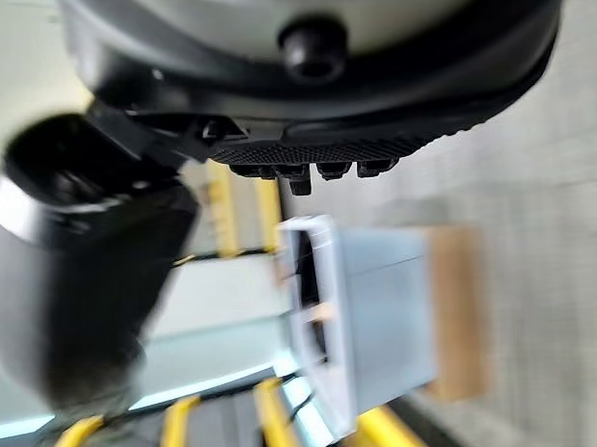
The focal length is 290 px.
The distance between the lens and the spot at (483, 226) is 73.6 cm.
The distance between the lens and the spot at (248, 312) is 252.5 cm.
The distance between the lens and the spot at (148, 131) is 7.0 cm.
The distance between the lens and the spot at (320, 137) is 7.5 cm.
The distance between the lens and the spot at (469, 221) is 77.8 cm.
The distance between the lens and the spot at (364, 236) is 65.3 cm.
